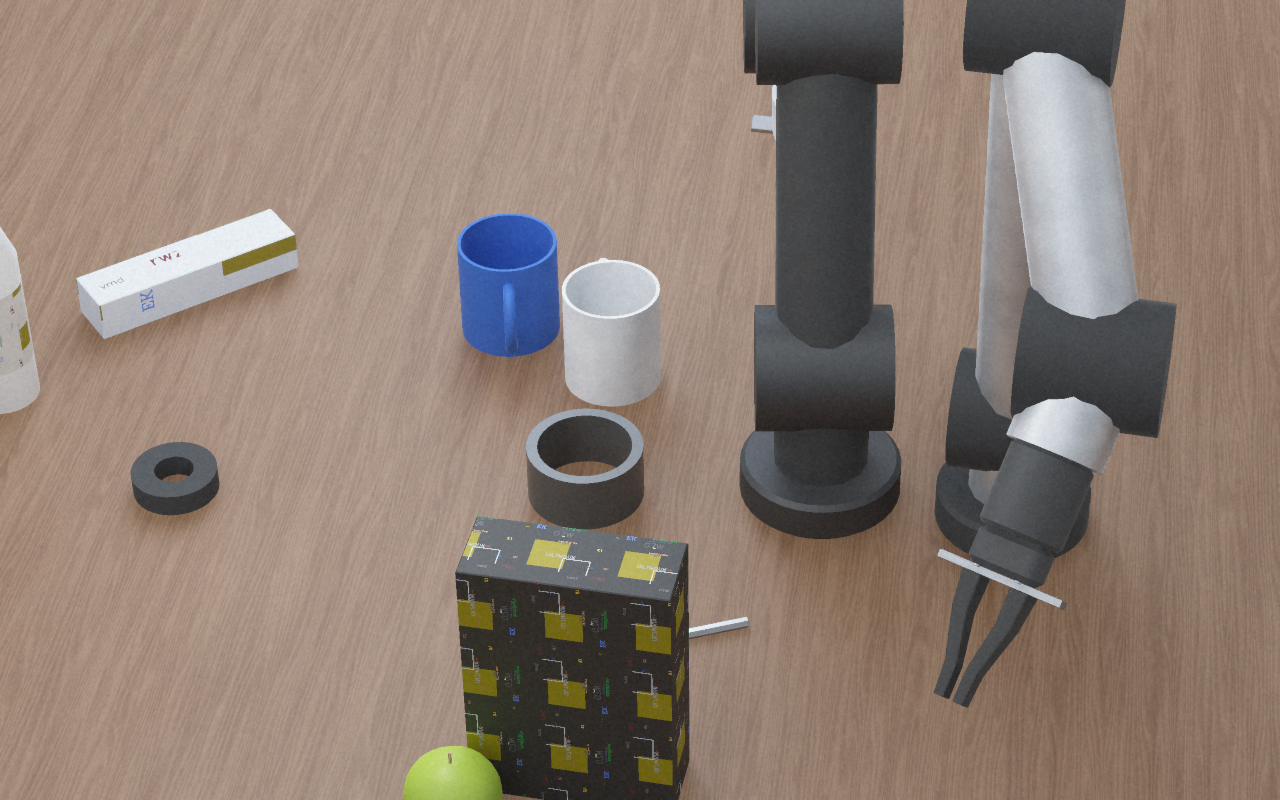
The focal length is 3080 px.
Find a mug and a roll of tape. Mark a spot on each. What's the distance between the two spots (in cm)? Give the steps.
Mug: pixel (509, 284), depth ≈ 256.9 cm
Roll of tape: pixel (178, 491), depth ≈ 245.9 cm
Difference in the image plane ≈ 31.0 cm
Depth difference = 256.9 - 245.9 = 11.0 cm
Total distance = √(difference in the image plane² + depth difference²) = √(31.0² + 11.0²) = 32.9 cm
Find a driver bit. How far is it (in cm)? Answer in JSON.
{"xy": [718, 627], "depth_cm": 234.4}
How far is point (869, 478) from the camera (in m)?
2.435
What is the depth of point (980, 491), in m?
2.405
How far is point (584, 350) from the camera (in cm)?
253.7
